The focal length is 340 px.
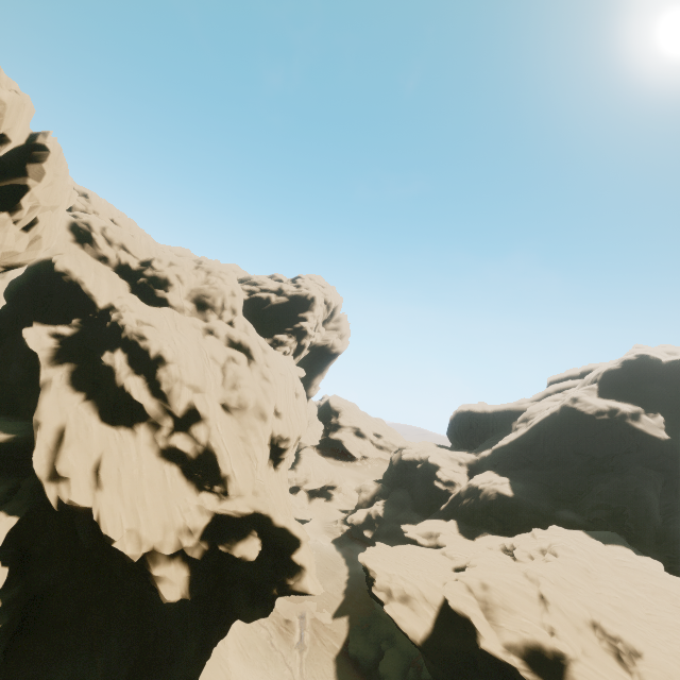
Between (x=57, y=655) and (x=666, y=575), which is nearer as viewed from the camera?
(x=57, y=655)

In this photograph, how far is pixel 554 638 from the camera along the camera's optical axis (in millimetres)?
25125

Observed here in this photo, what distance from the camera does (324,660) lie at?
135 ft

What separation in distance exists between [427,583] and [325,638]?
2152 cm

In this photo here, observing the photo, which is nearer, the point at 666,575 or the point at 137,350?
the point at 137,350

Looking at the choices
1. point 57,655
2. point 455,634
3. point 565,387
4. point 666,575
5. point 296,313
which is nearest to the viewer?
point 57,655

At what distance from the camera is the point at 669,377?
199ft

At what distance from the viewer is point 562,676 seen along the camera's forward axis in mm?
23547

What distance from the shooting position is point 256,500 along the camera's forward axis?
26.2 m

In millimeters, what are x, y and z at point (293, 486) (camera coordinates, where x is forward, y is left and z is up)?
(75312, 10238, -32361)

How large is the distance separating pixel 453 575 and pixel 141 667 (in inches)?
1082

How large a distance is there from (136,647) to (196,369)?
19354 mm

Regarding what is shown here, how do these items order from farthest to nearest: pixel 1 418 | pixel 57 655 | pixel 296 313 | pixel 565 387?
pixel 565 387, pixel 296 313, pixel 1 418, pixel 57 655

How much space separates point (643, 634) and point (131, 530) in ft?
127

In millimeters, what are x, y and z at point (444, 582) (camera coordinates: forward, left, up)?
(32656, -10052, -23319)

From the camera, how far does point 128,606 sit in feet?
71.9

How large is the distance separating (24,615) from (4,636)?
4.24 ft

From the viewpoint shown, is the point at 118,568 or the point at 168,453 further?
the point at 168,453

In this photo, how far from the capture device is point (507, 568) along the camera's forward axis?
33.3 m

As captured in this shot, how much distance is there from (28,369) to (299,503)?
4987 centimetres

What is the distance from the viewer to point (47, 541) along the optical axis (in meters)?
20.2

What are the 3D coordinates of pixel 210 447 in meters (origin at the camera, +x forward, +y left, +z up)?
(27.89, 10.59, -8.85)

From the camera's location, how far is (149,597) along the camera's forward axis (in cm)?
2297
